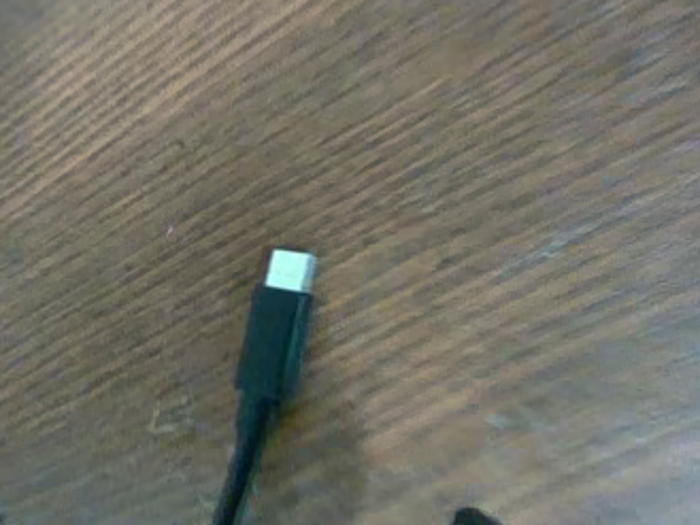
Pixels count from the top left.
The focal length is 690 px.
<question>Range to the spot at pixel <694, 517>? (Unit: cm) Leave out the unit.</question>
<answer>12</answer>
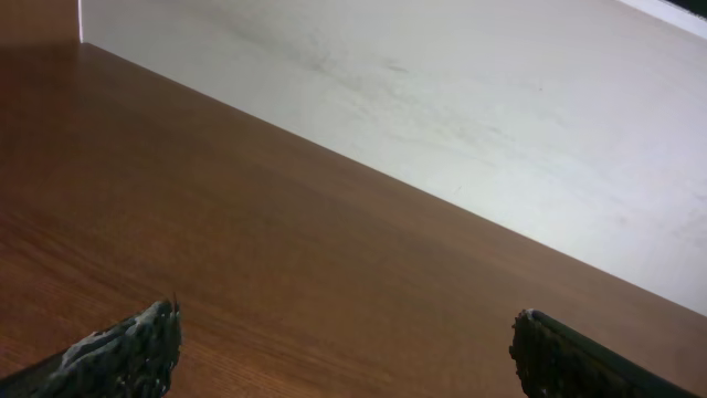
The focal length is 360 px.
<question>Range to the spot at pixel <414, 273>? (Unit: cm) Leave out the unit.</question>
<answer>43</answer>
